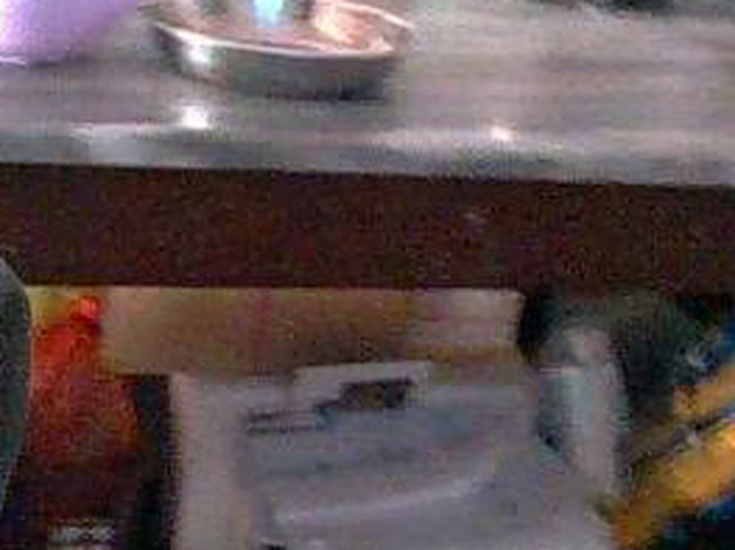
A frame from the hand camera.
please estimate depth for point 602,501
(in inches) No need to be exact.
47 inches or so.
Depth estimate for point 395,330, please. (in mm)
Looks like 1165 millimetres.
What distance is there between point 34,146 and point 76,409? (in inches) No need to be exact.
It's about 27 inches.
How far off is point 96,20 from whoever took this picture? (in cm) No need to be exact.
57 centimetres from the camera.
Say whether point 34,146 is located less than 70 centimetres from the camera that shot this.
yes
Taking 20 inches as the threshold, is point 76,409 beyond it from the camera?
yes
